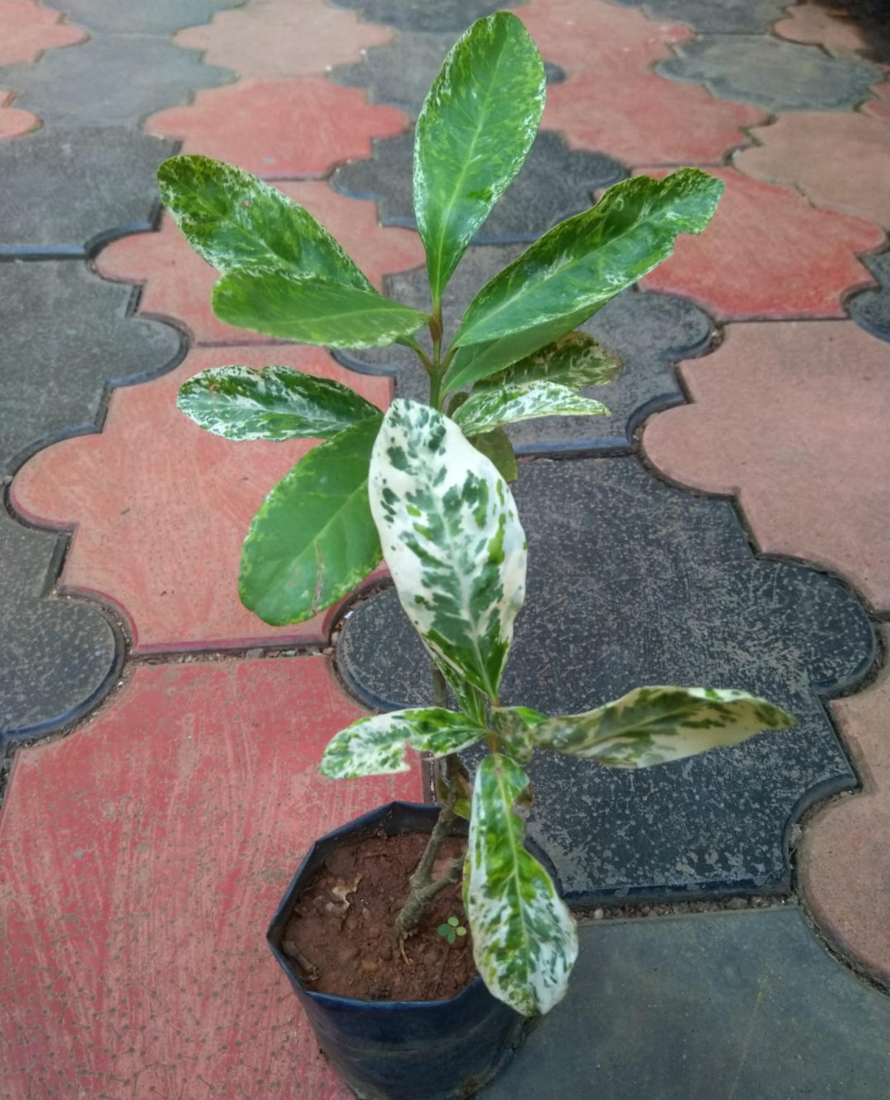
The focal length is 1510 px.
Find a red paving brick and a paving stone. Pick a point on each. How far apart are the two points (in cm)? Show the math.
Red paving brick: at (170, 506), depth ≈ 82.1 cm
Paving stone: at (633, 634), depth ≈ 75.2 cm
Difference in the image plane ≈ 25.2 cm
Depth difference = 82.1 - 75.2 = 6.9 cm
Straight-line distance = √(difference in the image plane² + depth difference²) = √(25.2² + 6.9²) = 26.1 cm
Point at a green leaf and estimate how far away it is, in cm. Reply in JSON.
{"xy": [448, 541], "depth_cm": 44.9}
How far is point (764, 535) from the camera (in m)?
0.81
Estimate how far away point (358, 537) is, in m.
0.47
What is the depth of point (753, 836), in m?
0.66
